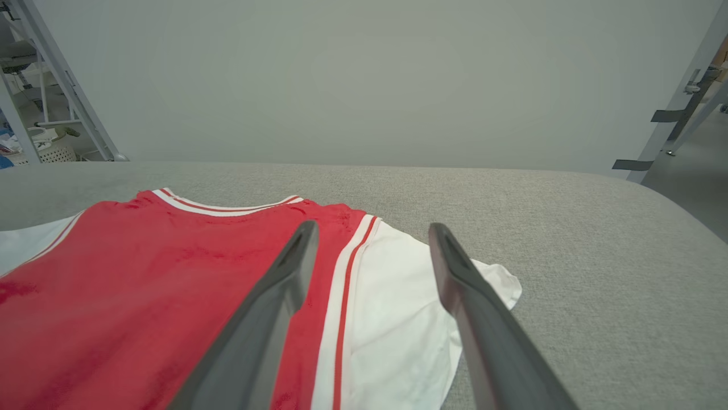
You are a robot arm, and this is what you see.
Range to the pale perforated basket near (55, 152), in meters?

Around 1.146 meters.

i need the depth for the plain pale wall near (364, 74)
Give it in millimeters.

Around 486 millimeters.

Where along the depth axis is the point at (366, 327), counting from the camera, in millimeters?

Around 178 millimeters.

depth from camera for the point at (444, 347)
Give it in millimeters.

Around 166 millimeters.

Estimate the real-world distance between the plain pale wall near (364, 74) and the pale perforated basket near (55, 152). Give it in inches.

Around 58.4 inches.

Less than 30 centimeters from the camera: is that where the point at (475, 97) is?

No.

